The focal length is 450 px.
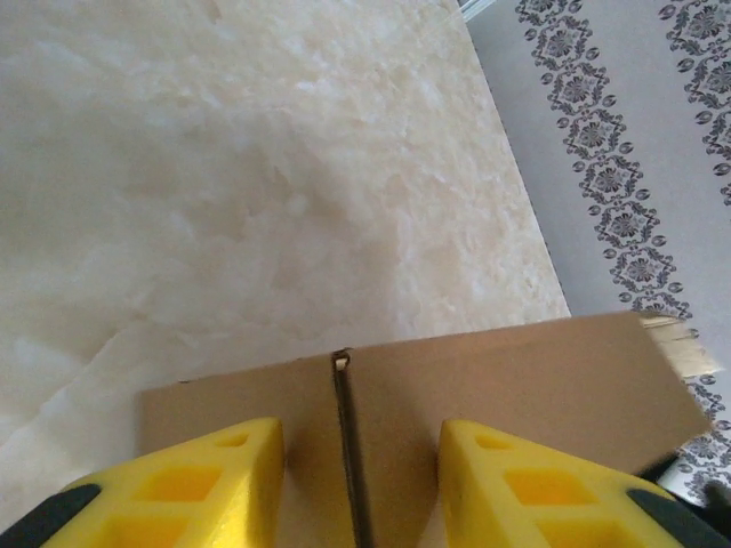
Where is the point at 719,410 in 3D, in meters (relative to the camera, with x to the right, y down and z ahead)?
(0.437, 0.161, 0.538)

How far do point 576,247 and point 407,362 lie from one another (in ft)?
1.858

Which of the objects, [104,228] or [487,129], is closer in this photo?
[104,228]

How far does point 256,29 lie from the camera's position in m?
0.298

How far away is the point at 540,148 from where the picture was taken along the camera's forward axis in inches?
23.41

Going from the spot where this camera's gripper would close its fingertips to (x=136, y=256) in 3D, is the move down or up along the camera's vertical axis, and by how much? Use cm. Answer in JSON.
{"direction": "up", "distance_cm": 4.4}

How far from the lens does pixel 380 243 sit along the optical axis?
33.3 cm

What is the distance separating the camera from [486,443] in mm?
81

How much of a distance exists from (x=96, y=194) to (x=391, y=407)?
179mm

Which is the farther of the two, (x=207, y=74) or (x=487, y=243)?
(x=487, y=243)

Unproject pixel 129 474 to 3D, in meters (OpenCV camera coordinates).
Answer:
(-0.035, 0.030, 0.067)

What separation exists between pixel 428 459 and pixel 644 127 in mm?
567

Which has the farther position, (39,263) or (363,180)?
(363,180)

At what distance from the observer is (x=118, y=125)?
0.219 m

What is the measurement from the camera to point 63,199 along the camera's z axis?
0.194 metres

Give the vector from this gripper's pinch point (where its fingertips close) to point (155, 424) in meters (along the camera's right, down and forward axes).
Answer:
(-0.083, 0.025, 0.088)

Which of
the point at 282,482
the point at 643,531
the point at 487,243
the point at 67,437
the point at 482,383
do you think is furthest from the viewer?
the point at 487,243

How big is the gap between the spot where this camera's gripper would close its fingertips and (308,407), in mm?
14

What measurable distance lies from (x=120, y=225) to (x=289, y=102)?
14.9cm

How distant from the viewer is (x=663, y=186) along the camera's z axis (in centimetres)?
51.9

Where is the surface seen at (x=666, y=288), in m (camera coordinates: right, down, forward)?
(0.376, 0.013, 0.542)

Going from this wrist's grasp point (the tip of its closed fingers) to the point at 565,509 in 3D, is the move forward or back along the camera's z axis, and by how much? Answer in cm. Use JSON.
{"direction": "back", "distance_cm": 3.4}

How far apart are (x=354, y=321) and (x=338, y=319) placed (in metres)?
0.014

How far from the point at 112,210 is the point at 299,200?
0.113 m

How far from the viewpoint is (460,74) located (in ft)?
1.626

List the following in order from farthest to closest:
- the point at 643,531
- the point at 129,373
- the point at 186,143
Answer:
the point at 186,143, the point at 129,373, the point at 643,531

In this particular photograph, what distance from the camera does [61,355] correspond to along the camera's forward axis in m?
0.180
